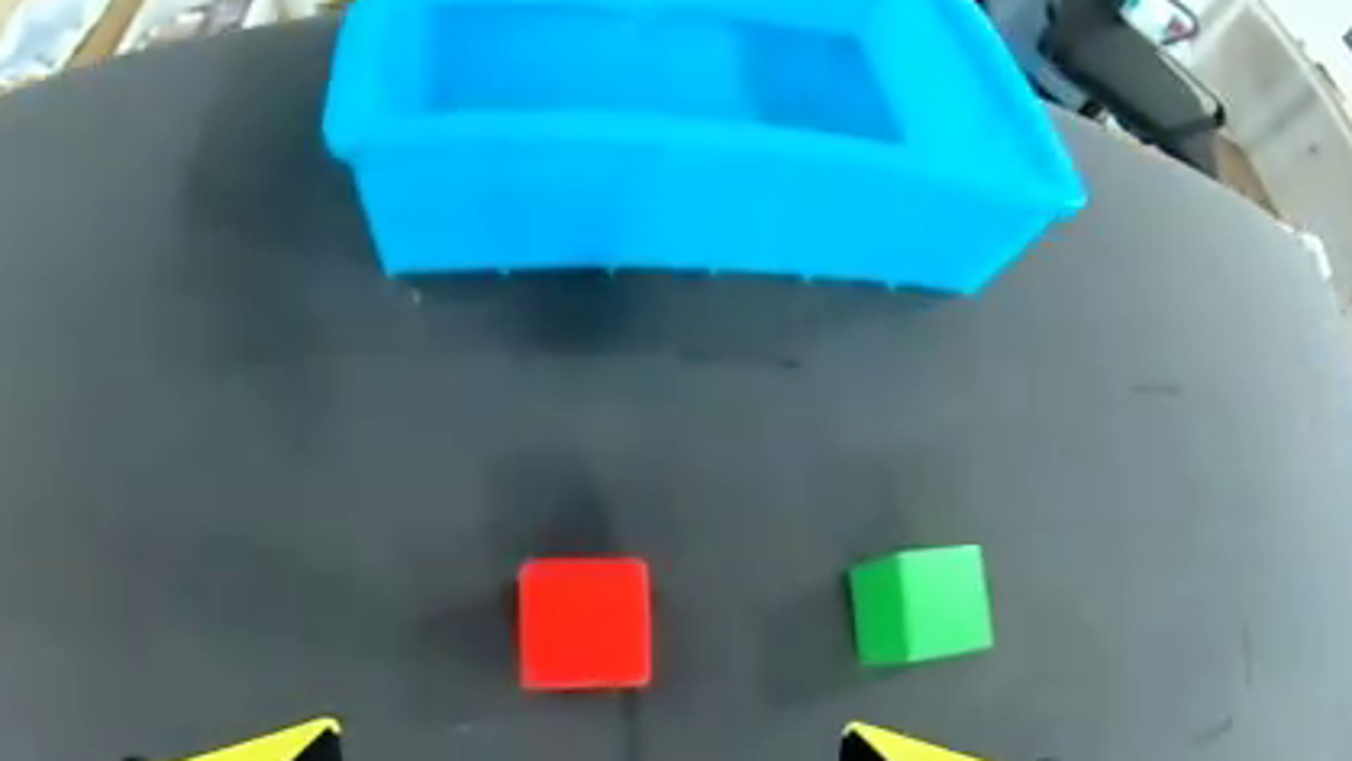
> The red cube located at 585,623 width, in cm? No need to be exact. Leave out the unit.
3
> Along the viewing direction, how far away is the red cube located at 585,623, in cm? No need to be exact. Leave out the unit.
16
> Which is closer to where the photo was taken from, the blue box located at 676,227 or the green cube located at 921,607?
green cube
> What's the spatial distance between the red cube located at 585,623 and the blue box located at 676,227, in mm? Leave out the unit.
118
